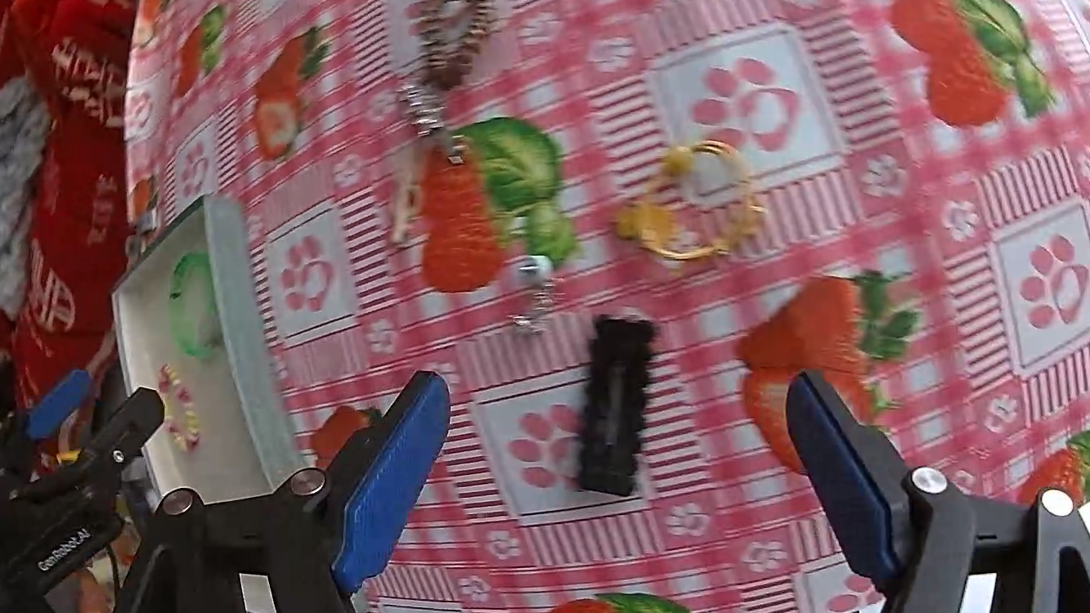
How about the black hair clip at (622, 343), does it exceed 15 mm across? yes
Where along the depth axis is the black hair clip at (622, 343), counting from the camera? 20.9 cm or so.
